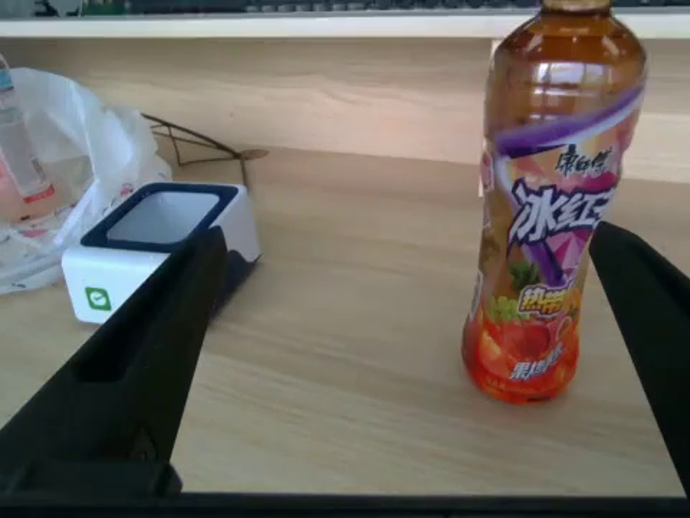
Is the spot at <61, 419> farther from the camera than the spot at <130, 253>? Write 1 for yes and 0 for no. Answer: 0
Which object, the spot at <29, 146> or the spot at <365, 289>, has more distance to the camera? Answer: The spot at <29, 146>.
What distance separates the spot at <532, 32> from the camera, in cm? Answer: Approx. 17.5 centimeters.
